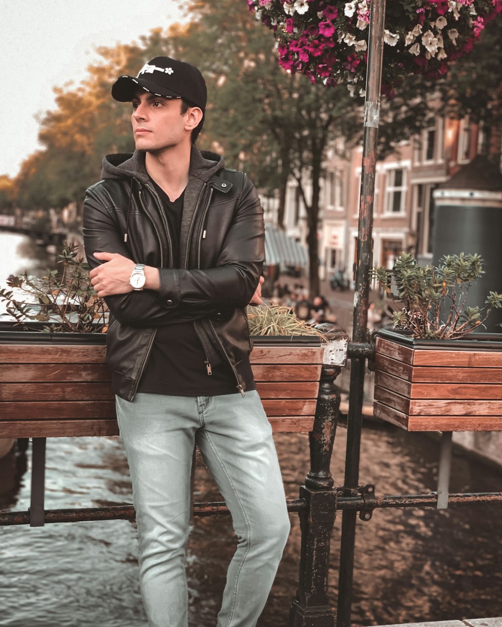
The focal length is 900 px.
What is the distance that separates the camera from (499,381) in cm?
345

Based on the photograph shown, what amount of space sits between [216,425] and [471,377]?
1.20 metres

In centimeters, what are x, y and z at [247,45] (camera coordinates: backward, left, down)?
(-2403, 10, -714)

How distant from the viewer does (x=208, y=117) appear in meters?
24.9

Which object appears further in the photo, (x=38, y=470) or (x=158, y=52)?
(x=158, y=52)

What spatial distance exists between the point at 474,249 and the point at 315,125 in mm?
15741

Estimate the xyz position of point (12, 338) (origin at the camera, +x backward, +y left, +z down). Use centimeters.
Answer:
(-297, 79, 8)

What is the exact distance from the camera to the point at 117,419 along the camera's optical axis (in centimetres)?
293

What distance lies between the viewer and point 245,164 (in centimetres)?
2602

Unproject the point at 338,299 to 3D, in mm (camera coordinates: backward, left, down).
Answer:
(-38188, -3691, -606)

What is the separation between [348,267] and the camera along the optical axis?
161ft

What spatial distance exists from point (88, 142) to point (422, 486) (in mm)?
45831

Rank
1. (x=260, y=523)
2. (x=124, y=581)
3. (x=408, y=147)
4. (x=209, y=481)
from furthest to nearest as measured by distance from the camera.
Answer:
1. (x=408, y=147)
2. (x=209, y=481)
3. (x=124, y=581)
4. (x=260, y=523)

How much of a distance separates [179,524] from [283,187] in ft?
81.3

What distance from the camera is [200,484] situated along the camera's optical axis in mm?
10461

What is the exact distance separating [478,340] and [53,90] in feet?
182

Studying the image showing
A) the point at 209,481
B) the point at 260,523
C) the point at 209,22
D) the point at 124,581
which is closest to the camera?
the point at 260,523

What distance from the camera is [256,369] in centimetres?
324

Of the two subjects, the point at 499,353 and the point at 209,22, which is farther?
the point at 209,22

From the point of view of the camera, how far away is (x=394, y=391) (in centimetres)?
345

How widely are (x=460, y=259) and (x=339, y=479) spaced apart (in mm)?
7767

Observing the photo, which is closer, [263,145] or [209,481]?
[209,481]

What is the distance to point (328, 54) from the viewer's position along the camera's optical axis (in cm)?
396
